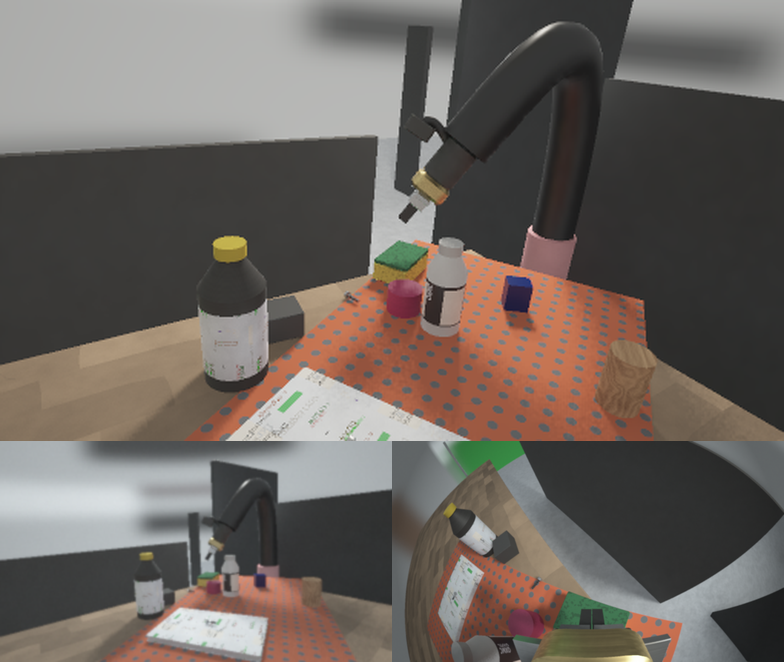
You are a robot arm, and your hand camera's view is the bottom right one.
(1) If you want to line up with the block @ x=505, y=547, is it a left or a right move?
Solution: left
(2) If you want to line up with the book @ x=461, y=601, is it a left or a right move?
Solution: left
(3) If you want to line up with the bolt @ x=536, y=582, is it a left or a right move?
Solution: left
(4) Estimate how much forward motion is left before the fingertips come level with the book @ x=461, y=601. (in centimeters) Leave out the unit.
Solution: 10
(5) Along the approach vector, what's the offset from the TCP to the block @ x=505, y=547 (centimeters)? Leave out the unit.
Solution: 13
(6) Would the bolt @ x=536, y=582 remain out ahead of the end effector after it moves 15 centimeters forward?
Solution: no
